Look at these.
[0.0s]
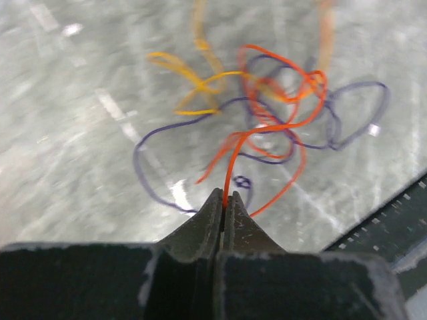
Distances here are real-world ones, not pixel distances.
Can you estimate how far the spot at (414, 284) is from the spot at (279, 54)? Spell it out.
Two hundred eighty-three millimetres
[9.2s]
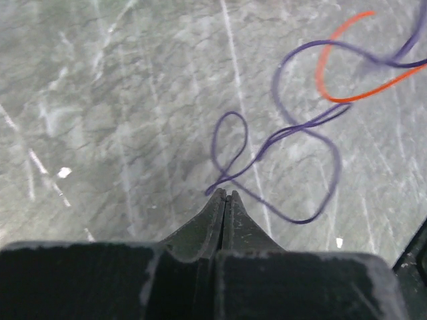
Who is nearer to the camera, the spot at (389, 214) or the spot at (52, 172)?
The spot at (52, 172)
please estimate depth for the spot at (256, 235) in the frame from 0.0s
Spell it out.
Eighty-six millimetres
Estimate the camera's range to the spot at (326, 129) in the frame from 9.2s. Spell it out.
Two hundred eighty-seven millimetres
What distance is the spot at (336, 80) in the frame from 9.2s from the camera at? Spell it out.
Three hundred three millimetres
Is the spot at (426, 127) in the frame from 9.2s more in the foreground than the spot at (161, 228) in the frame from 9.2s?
No
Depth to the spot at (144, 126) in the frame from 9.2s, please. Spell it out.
Two hundred thirteen millimetres
